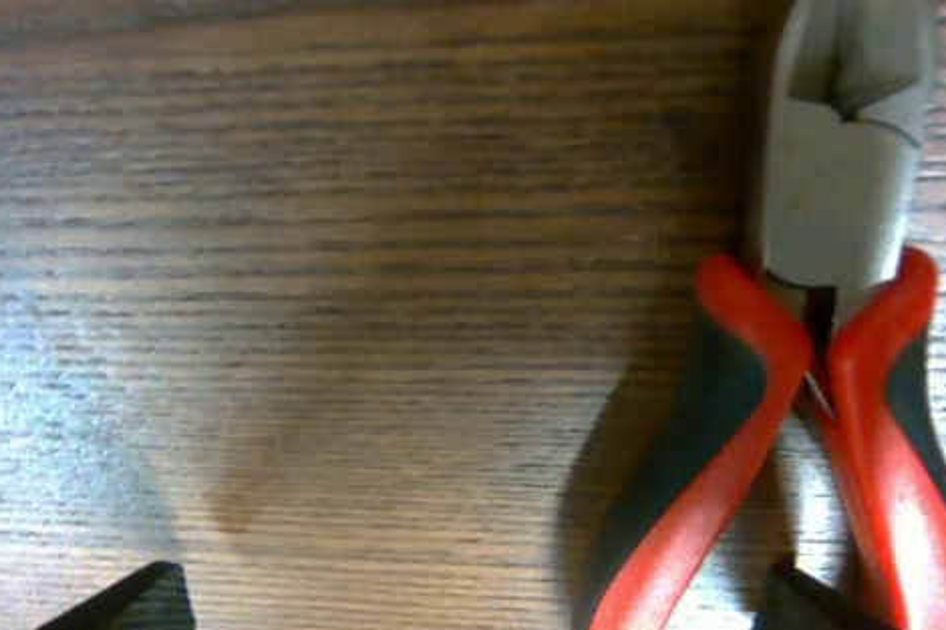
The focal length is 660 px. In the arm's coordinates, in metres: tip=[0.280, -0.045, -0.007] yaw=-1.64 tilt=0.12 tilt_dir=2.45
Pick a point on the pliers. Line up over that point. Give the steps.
Pliers: at (854, 51)
Where the gripper would land: (472, 569)
Error right in the picture ≈ 0.031 m
Error up in the picture ≈ 0.073 m
Picture right, in the arm's axes = (cos(yaw), sin(yaw)) = (cos(-1.64), sin(-1.64)) = (-0.069, -0.998)
Picture up, in the arm's axes = (-sin(yaw), cos(yaw)) = (0.998, -0.069)
Move = error right × picture right + error up × picture up = 0.031 × (-0.069, -0.998) + 0.073 × (0.998, -0.069) = (0.071, -0.036) m
Goal = tip + move = (0.280, -0.045) + (0.071, -0.036) = (0.351, -0.081) m
Length of the move = √(0.071² + (-0.036)²) = 0.080 m
Lined up to begin with (within 0.02 m)? 0.080 ≥ 0.02, so no
